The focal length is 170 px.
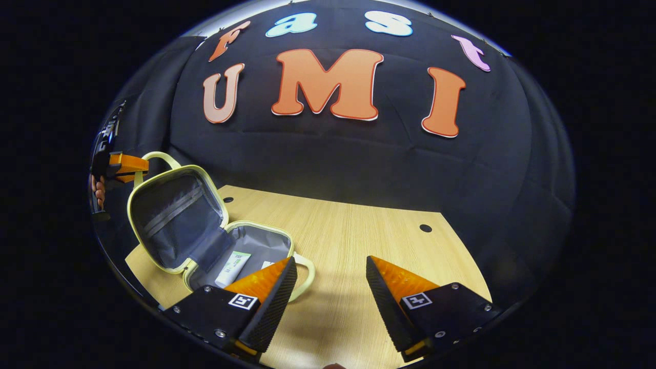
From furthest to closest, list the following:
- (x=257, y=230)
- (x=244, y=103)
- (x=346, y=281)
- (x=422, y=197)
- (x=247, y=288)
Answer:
(x=422, y=197), (x=244, y=103), (x=257, y=230), (x=346, y=281), (x=247, y=288)

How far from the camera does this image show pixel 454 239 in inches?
19.44

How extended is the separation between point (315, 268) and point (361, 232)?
221 millimetres

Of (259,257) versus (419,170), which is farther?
(419,170)

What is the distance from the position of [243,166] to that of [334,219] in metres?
0.47

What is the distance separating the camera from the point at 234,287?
8.7 centimetres

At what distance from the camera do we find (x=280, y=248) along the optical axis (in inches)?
16.38

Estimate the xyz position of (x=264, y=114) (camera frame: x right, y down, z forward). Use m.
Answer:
(-0.219, -0.353, 0.508)

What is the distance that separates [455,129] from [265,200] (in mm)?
809

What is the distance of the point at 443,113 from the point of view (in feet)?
1.25

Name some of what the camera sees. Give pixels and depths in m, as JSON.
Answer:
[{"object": "tube", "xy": [231, 262], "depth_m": 0.340}, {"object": "pale wood counter", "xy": [349, 241], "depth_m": 0.502}, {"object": "suitcase", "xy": [215, 246], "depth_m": 0.333}]

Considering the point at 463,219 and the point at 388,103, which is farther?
the point at 463,219

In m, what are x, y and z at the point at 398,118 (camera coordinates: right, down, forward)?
(0.230, -0.291, 0.439)

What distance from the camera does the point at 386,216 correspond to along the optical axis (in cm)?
63.7

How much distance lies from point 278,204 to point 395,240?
472 mm

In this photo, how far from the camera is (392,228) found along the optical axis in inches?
22.32

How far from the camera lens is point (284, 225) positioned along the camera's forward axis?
55.1cm

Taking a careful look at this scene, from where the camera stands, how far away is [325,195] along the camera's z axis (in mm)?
688
